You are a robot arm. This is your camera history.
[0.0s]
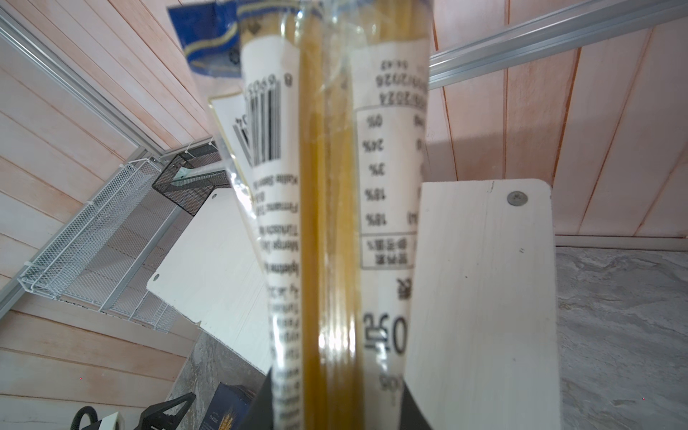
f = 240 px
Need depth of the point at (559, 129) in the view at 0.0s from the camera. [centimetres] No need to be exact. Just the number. 32
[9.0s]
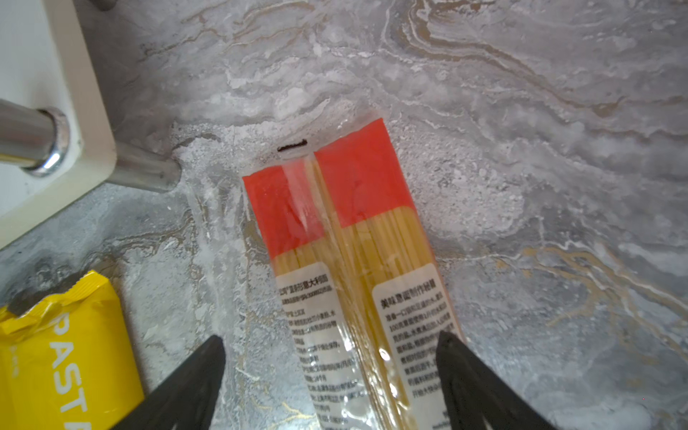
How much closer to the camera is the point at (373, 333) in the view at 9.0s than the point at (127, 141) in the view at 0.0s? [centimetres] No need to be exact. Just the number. 57
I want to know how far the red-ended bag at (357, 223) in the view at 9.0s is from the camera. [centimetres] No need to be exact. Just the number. 12
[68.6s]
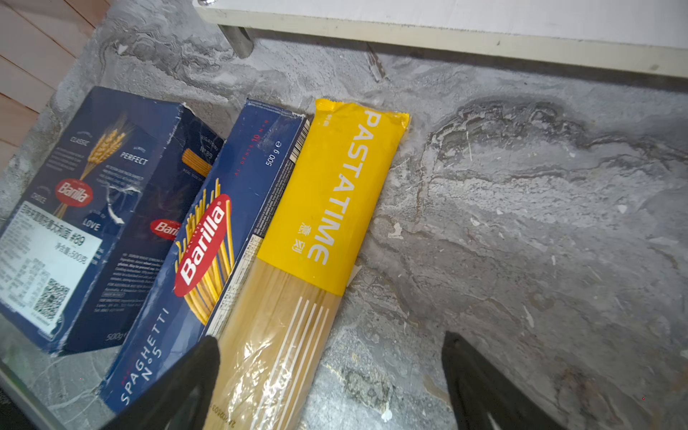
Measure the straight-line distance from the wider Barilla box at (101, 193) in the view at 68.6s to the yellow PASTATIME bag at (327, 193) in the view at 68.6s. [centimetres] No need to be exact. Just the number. 18
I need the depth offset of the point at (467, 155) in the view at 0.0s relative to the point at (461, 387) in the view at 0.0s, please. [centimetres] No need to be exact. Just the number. 26
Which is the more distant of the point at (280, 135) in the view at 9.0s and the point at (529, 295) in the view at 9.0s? point at (280, 135) in the view at 9.0s
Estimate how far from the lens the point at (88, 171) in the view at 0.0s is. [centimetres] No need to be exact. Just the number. 62
